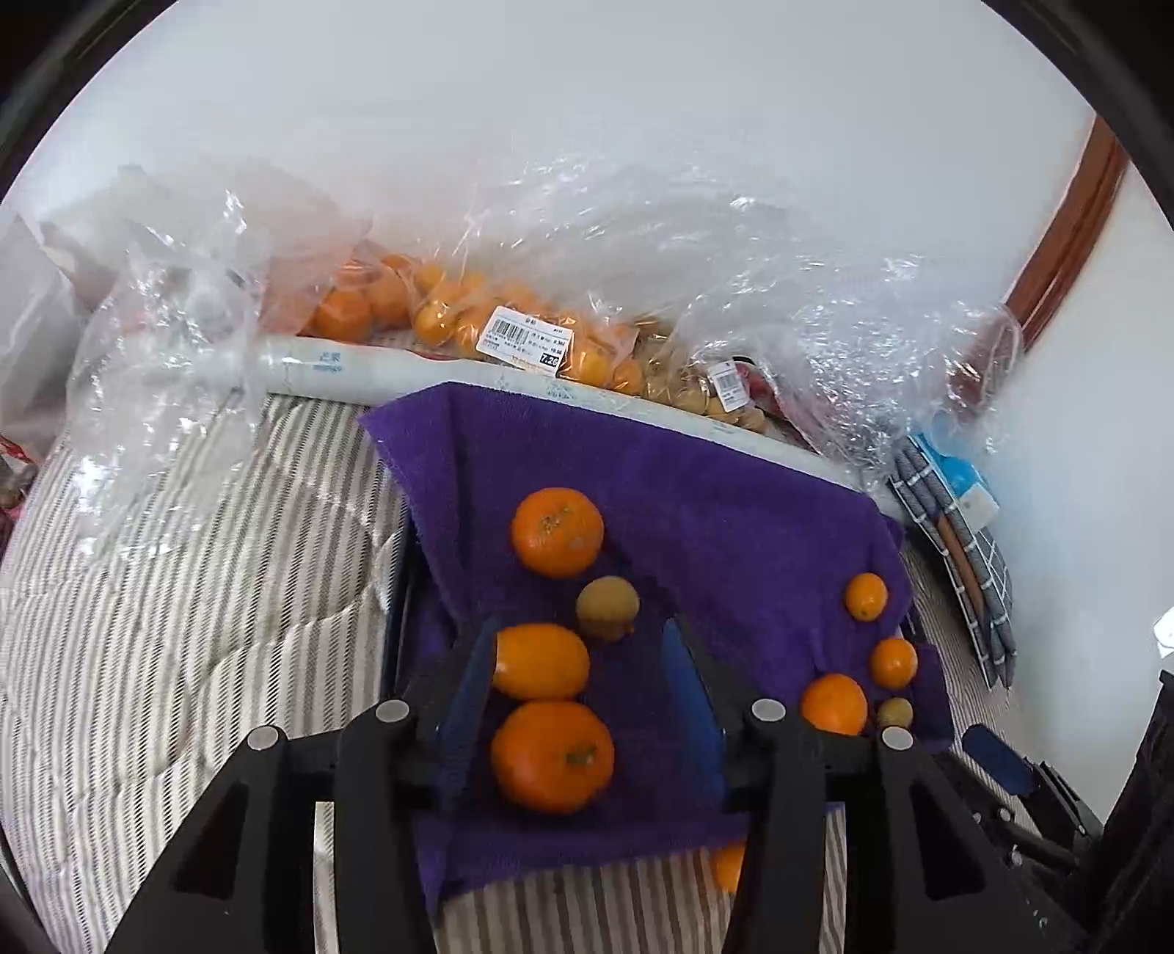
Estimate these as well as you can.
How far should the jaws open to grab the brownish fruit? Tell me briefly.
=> Approximately 2.7 centimetres.
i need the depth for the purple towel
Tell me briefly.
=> Looks like 27.3 centimetres.
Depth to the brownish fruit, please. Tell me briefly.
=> Looks like 18.5 centimetres.
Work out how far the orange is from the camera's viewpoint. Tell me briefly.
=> The depth is 15.4 centimetres.
